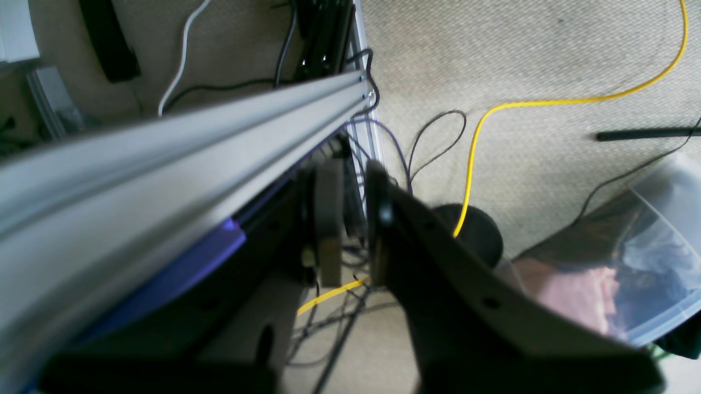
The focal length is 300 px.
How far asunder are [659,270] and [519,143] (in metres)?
0.313

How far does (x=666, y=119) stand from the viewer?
553 mm

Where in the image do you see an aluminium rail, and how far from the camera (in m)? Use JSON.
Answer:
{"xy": [180, 136], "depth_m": 0.163}

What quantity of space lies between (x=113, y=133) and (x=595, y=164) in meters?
0.778

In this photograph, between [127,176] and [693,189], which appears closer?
[127,176]

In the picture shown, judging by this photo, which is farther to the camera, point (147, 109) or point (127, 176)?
point (147, 109)

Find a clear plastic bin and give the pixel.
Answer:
[629, 273]

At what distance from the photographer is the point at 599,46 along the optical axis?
20.88 inches

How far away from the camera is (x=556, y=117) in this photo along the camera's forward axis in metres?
0.592

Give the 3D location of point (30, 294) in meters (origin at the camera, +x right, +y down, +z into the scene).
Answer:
(-0.107, 0.033, 0.099)

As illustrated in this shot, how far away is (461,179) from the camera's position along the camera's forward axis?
2.252 ft

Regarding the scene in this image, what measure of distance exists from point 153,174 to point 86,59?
95.6cm

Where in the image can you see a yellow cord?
[548, 103]

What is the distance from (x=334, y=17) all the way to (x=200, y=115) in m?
0.382

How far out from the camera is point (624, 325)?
19.08 inches

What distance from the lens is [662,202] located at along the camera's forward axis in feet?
1.781

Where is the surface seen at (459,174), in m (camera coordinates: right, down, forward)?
(0.247, -0.053, 0.681)

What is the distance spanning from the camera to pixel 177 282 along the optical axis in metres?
0.137

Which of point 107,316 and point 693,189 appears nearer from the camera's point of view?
point 107,316

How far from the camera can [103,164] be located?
0.409 ft
